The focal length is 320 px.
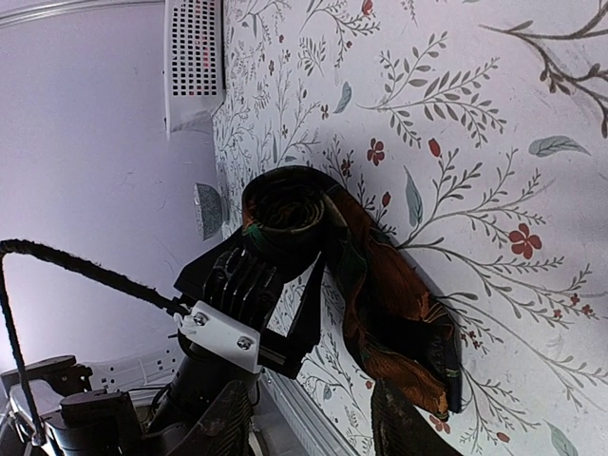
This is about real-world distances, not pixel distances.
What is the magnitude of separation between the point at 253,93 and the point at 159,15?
0.53 meters

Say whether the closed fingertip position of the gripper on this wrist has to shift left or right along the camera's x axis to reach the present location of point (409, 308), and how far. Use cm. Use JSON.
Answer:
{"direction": "right", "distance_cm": 5.5}

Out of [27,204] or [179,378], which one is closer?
[179,378]

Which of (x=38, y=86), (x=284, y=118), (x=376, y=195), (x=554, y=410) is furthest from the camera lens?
(x=38, y=86)

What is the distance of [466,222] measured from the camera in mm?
135

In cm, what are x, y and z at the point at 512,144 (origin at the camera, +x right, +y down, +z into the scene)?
(8.1, -3.2, 10.7)

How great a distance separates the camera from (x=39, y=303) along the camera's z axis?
23.42 inches

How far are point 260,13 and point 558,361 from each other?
415 mm

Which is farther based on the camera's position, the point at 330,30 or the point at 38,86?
the point at 38,86

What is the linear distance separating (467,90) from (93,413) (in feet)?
0.94

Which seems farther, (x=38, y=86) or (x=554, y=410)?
(x=38, y=86)

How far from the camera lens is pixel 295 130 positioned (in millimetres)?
288

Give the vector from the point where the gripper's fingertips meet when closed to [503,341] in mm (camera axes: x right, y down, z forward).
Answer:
(87, -1, 27)

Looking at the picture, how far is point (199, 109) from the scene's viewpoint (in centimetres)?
50.3

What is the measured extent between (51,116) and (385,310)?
0.81 meters

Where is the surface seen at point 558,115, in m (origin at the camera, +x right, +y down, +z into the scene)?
(0.089, -0.039, 0.086)

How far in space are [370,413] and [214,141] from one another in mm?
612

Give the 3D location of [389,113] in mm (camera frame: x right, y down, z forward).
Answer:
(47, -63, 171)

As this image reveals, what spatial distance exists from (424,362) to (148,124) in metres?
0.74

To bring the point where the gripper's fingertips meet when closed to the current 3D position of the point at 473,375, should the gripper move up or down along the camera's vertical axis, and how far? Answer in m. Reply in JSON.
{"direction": "down", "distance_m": 0.023}

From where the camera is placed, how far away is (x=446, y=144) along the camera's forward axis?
0.453ft

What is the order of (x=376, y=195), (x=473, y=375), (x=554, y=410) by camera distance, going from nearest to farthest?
1. (x=554, y=410)
2. (x=473, y=375)
3. (x=376, y=195)

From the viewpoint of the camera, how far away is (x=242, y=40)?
1.315 feet

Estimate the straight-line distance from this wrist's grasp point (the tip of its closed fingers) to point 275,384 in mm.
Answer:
453

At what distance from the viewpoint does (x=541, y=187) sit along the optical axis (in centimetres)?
9.8

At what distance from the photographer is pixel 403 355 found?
0.544ft

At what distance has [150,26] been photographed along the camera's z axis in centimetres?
63.2
